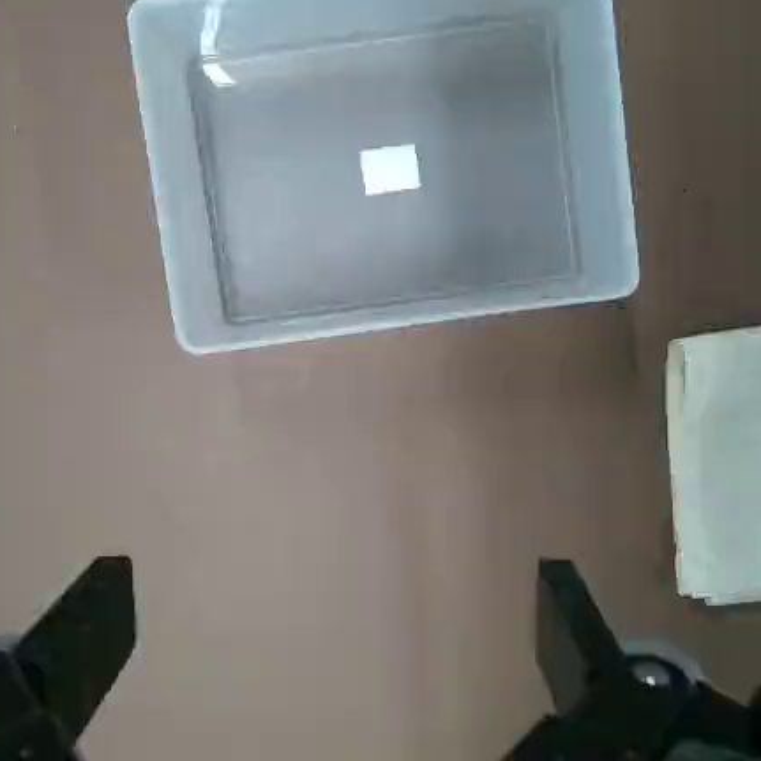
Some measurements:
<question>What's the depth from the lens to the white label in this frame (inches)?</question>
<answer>About 22.3 inches.</answer>
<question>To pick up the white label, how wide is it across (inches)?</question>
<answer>About 1.8 inches.</answer>
